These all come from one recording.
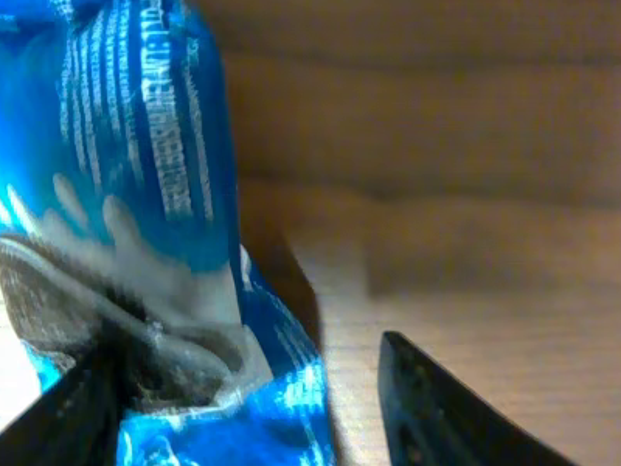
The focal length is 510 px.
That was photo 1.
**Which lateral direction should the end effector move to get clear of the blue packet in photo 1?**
right

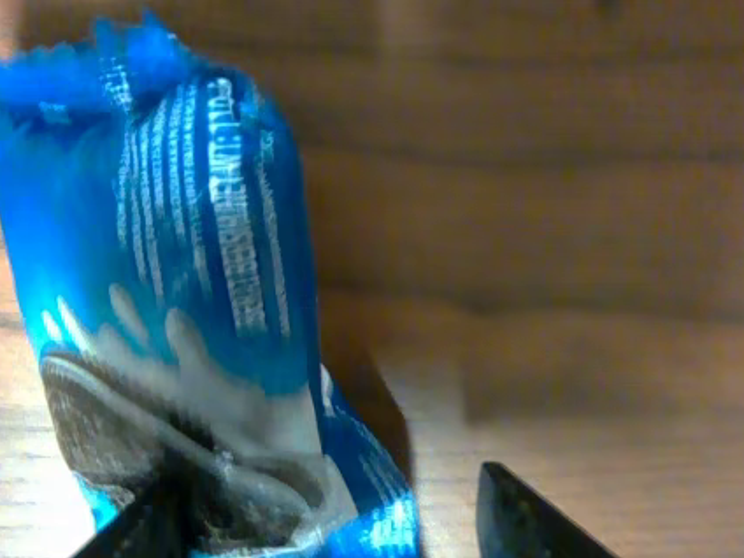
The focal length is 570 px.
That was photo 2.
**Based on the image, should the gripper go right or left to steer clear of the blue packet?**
right

